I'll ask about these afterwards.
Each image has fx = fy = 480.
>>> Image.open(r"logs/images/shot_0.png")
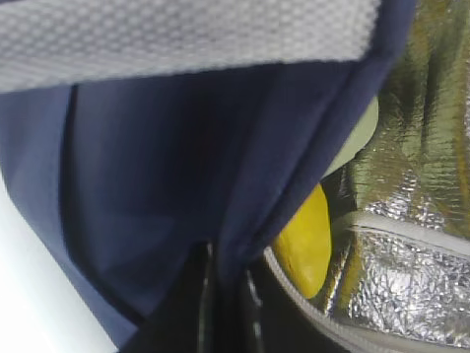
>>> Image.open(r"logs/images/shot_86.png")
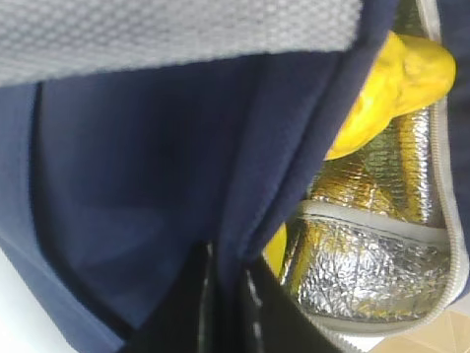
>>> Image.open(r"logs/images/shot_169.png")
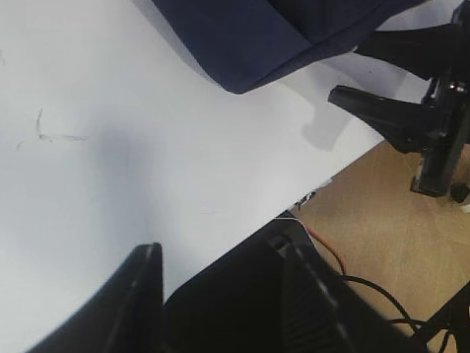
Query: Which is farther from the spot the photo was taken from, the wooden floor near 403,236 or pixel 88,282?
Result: The wooden floor near 403,236.
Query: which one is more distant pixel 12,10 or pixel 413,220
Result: Pixel 413,220.
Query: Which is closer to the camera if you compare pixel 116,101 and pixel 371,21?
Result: Pixel 371,21.
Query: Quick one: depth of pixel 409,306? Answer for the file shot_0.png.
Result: ~25.7 cm.
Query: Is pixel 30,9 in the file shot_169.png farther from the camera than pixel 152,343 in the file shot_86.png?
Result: Yes.
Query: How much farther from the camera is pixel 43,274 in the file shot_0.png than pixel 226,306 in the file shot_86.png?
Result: 15.6 cm.
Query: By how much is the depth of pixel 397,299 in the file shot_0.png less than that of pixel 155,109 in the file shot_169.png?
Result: 9.1 cm.
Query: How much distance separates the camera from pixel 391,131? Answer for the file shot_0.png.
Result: ~26.8 cm.
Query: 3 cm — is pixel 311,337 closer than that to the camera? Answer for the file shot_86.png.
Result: No.
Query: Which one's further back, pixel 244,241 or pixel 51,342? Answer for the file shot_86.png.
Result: Pixel 51,342.
